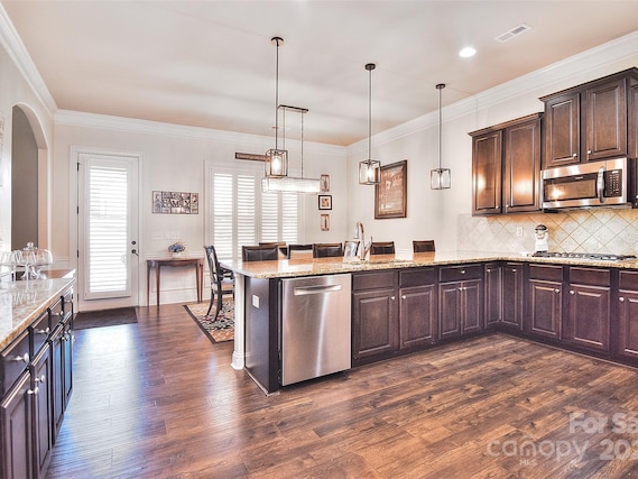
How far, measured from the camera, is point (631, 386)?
275 cm

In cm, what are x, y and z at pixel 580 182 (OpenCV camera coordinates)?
(256, -56, 350)

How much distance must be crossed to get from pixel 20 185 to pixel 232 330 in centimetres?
366

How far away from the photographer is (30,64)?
380cm

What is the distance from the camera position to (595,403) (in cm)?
250

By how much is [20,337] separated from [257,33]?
297 centimetres

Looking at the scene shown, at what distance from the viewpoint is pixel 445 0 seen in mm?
2794

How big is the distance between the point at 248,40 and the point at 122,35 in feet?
3.68

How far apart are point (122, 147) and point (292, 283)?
4579 millimetres

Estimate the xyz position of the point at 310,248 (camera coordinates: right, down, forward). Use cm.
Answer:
(-14, 14, 565)

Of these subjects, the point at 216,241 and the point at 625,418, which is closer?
the point at 625,418

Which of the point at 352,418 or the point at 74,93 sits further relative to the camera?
the point at 74,93

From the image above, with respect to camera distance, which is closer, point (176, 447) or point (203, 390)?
point (176, 447)

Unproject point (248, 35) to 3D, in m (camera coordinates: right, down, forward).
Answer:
(-0.64, -1.86, 3.31)

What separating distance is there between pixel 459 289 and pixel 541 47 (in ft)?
8.35

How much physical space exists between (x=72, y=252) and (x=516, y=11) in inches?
246

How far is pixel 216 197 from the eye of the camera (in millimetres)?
6484

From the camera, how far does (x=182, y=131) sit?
6.20m

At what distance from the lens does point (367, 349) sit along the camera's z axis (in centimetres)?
321

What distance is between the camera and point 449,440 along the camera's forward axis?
209 centimetres

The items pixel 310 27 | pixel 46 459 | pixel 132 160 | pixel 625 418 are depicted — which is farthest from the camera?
pixel 132 160

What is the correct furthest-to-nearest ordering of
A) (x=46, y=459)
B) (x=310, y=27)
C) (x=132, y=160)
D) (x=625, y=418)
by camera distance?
(x=132, y=160) > (x=310, y=27) > (x=625, y=418) > (x=46, y=459)

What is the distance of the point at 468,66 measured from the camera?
3.96 metres
